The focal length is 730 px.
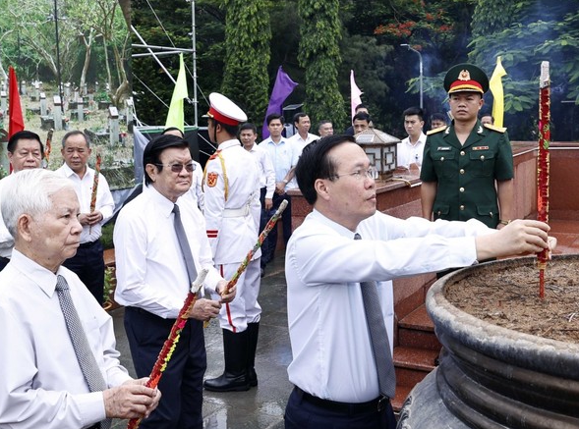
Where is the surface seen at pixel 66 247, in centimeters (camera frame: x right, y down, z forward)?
(-70, 10, 229)

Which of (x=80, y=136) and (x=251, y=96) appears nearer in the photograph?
(x=80, y=136)

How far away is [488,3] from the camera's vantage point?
23789 millimetres

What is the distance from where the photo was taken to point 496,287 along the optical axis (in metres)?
2.47

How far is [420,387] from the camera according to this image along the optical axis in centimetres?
232

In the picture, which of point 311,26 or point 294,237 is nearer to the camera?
point 294,237

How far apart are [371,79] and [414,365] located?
88.7 feet

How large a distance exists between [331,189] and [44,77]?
8.10m

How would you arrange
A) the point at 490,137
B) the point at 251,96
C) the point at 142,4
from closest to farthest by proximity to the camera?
the point at 490,137, the point at 251,96, the point at 142,4

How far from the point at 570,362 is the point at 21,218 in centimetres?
162

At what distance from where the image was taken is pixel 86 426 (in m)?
2.20

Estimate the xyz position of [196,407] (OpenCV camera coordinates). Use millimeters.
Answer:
(-458, 950, 3567)

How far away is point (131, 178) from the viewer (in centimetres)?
1117

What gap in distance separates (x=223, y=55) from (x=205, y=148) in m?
11.5

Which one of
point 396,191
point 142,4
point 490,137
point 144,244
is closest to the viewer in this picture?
point 144,244

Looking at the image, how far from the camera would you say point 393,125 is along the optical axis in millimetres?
32740

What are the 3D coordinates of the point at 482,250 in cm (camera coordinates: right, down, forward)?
(57, 11, 213)

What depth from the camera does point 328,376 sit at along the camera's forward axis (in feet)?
8.01

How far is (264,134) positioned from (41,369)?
10.1 m

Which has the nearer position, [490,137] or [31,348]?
[31,348]

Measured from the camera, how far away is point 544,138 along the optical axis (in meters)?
2.08

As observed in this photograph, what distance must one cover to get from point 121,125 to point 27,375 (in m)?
9.26

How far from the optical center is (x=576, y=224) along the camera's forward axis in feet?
29.6
